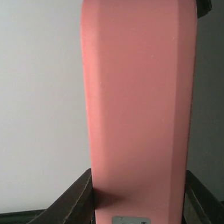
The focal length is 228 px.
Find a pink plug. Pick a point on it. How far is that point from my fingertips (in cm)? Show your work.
Where the fingertips would meet: at (139, 180), depth ~ 9.6 cm
Pink plug: at (137, 107), depth ~ 6.9 cm
Forward = object depth - fingertip depth = 6.9 - 9.6 = -2.7 cm
Right of the fingertips ~ -0.1 cm
Down from the fingertips ~ -3.2 cm
Straight-line distance = sqrt(forward**2 + right**2 + down**2) = sqrt((-2.7)**2 + (-0.1)**2 + (-3.2)**2) = 4.2 cm
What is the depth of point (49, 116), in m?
0.607
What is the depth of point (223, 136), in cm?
30.7
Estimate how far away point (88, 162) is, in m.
0.667
